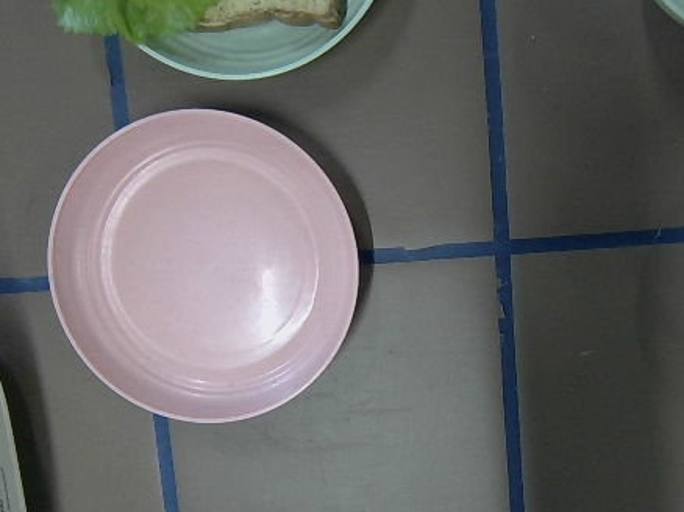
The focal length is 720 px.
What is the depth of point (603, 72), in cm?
46.0
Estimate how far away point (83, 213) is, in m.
0.466
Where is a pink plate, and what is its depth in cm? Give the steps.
Pixel: (203, 252)
Edge pixels: (203, 110), (203, 422)
Apparent size = 422 - 110 = 312 px
Actual size ≈ 20.2 cm
Depth = focal length × actual size / apparent size = 720 × 20.2 / 312 = 46.6 cm
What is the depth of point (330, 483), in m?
0.504
